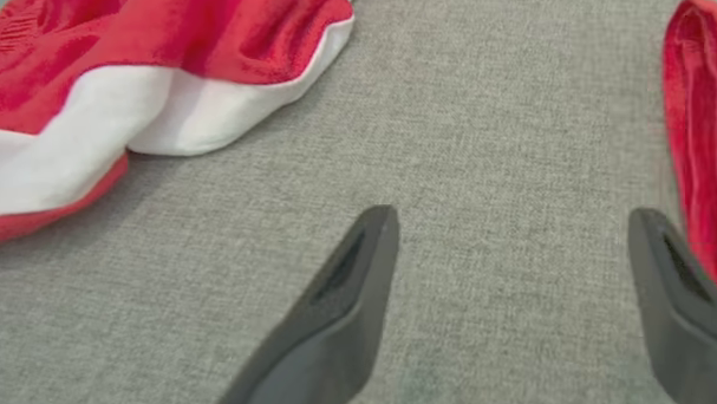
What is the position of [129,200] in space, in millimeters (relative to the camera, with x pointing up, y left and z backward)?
(1, 65, -185)

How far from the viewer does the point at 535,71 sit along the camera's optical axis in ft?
0.598

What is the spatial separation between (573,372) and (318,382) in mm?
72

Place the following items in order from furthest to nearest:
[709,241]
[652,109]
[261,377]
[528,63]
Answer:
[528,63]
[652,109]
[709,241]
[261,377]

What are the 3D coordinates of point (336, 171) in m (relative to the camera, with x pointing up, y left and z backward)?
(0.009, 0.006, -0.173)

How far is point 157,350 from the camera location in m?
0.154

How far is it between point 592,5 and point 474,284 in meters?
0.123

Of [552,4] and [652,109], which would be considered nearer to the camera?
[652,109]

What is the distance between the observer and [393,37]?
209mm

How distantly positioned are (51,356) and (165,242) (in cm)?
3.7

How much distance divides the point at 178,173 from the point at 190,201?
1.3 cm

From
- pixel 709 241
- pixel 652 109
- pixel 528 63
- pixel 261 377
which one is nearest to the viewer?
pixel 261 377

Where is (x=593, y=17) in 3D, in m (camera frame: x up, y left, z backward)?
(0.067, -0.083, -0.194)

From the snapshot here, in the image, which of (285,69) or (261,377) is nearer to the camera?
(261,377)

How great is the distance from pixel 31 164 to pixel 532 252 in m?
0.133

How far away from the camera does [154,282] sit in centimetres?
16.6

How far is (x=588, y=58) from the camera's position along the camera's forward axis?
181 mm

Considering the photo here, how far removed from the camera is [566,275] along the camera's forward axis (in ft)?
0.448

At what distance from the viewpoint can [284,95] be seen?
185mm

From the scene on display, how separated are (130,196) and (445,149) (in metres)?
0.093

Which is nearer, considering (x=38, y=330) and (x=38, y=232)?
(x=38, y=330)

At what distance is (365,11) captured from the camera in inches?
8.81

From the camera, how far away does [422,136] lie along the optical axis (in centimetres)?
17.5
